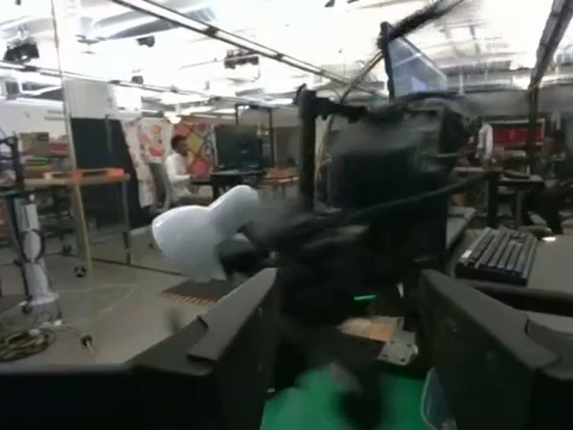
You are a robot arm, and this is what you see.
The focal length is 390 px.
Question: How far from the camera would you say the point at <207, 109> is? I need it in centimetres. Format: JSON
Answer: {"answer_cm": 540}

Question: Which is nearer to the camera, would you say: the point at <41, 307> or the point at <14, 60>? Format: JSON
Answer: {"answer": "point at <41, 307>"}

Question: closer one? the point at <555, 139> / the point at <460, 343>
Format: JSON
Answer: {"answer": "point at <460, 343>"}

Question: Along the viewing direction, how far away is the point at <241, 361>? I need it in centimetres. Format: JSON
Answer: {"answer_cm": 7}

